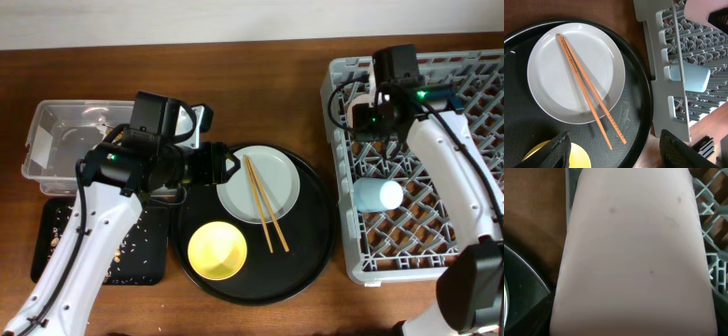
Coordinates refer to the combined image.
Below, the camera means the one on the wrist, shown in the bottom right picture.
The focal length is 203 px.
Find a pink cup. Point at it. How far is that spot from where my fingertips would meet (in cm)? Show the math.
Where the fingertips would meet: at (632, 297), depth ≈ 9.5 cm
Pink cup: at (634, 236), depth ≈ 7.6 cm
Ahead = object depth - fingertip depth = 7.6 - 9.5 = -1.9 cm
Right of the fingertips ≈ 0.1 cm
Down from the fingertips ≈ -3.0 cm
Straight-line distance = √(ahead² + right² + down²) = √((-1.9)² + 0.1² + (-3.0)²) = 3.6 cm
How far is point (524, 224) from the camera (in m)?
0.249
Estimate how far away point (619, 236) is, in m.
0.077
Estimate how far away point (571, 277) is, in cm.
7.6
